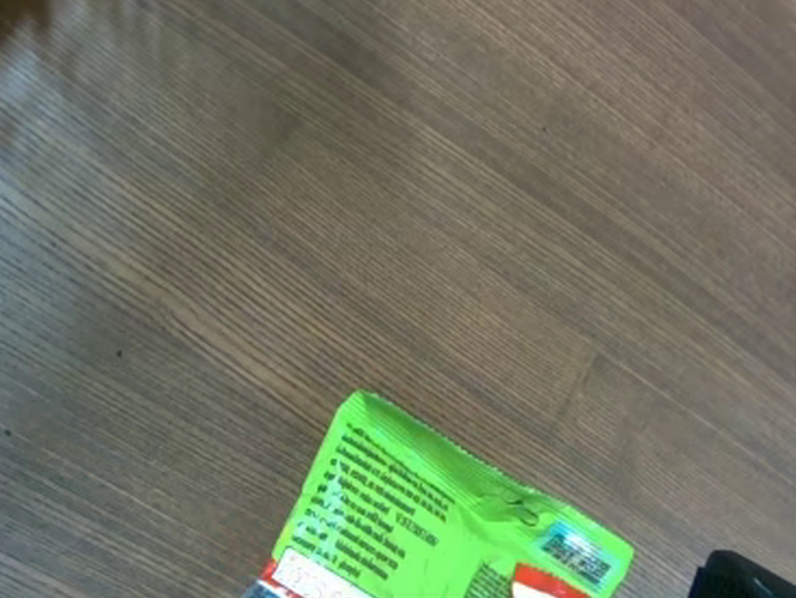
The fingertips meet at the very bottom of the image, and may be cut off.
1. lateral offset of the green packet from the gripper fingers in meters? Answer in JSON. Count right as positive.
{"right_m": 0.027}
2. How much approach distance remains between the fingertips and the green packet in meters? Answer in JSON.
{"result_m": 0.128}
